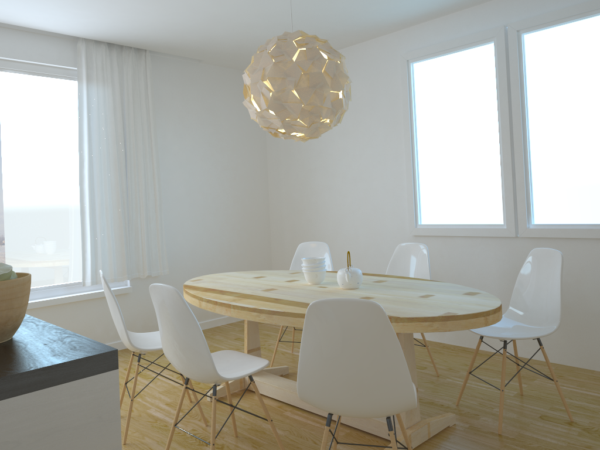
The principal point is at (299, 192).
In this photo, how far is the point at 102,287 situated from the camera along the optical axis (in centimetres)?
456

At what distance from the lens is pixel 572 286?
3.60m

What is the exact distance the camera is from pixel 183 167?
16.8ft

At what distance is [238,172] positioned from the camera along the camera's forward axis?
18.3 ft

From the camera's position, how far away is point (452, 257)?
425cm

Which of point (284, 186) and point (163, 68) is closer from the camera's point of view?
point (163, 68)

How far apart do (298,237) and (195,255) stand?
1103 millimetres

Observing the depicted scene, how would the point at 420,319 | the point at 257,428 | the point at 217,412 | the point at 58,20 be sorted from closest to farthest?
the point at 420,319 → the point at 257,428 → the point at 217,412 → the point at 58,20

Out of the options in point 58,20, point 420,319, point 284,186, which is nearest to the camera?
point 420,319

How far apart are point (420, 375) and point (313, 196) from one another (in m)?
2.29

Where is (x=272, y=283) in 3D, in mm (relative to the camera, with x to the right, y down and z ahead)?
(-176, 575, 3277)

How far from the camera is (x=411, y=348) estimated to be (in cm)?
261

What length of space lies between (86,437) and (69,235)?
3751mm

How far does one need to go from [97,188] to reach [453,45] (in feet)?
10.4

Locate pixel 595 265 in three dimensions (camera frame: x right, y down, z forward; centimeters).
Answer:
(199, 49, 349)

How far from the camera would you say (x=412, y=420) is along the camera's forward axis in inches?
102

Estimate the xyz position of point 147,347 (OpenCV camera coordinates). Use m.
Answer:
(-0.86, 0.88, 2.95)

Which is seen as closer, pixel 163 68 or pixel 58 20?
pixel 58 20

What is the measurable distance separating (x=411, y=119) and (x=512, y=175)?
101 centimetres

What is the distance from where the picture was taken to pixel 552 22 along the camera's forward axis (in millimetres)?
3629

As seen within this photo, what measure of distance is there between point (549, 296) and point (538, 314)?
0.13 m

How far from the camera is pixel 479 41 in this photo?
4015 millimetres

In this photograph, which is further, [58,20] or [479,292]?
[58,20]
